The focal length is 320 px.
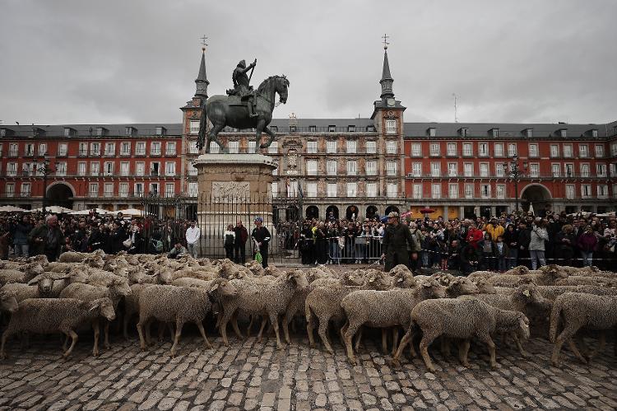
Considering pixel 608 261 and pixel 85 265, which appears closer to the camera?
pixel 85 265

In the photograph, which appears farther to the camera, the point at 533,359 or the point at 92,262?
the point at 92,262

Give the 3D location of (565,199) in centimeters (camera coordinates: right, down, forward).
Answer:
(3735, -84, 4719)

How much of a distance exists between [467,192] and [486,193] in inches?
108

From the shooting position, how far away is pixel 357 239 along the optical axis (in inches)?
508

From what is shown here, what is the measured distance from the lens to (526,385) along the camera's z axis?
3.63 meters

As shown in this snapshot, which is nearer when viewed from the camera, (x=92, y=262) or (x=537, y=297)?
(x=537, y=297)

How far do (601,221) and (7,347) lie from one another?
15.1 meters

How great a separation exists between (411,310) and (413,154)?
4704cm

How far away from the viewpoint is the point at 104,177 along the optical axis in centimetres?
4794

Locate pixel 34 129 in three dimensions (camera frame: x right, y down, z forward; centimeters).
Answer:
(-4207, -1161, 4981)

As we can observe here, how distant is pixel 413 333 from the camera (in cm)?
425

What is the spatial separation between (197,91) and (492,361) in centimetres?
5173

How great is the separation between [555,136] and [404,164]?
2375 cm

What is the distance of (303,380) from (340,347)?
113cm

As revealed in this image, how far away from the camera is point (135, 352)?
454 cm

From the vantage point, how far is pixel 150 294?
477 centimetres

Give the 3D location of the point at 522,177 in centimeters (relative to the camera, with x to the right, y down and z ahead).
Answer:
(3124, -408, 4734)

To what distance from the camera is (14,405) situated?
317cm

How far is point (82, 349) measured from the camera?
4621mm

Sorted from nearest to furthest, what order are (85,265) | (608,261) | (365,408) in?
(365,408), (85,265), (608,261)

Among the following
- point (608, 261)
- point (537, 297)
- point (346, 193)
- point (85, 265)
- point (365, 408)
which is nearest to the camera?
point (365, 408)

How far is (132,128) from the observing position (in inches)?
1964
